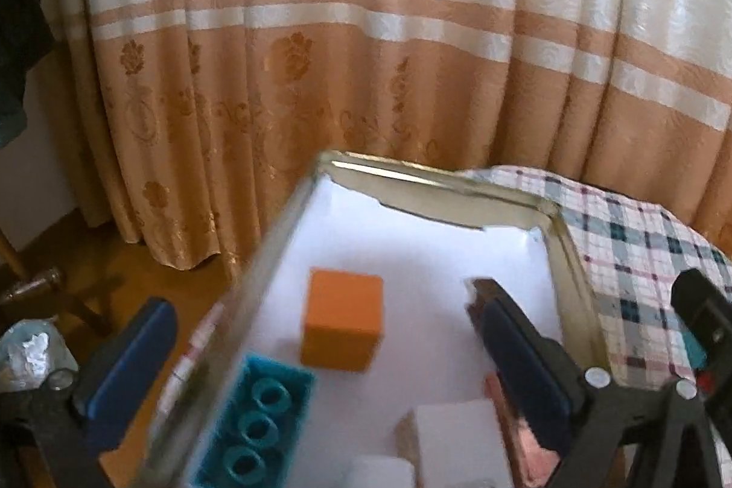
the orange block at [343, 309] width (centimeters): 3.7
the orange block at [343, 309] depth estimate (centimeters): 17.1
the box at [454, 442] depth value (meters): 0.127
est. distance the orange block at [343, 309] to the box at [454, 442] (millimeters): 83
